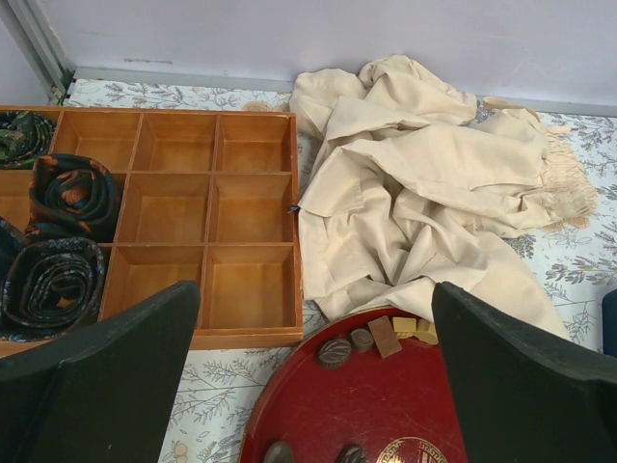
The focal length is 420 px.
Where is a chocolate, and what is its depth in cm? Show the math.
Position in the image: (335, 351)
Edge pixels: (321, 366), (346, 340)
Apparent span = sqrt((346 - 321)^2 + (366 - 340)^2) = 36 px
Physical span: about 3.4 cm
Depth = focal length * physical span / apparent span = 420 * 3.4 / 36 = 39.7 cm
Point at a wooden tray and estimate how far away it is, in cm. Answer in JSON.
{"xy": [174, 231], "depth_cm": 44.0}
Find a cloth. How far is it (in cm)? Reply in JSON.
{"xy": [9, 135], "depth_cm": 39.1}
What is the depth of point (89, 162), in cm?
39.3
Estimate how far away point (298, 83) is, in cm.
55.6
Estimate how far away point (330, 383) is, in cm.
38.0
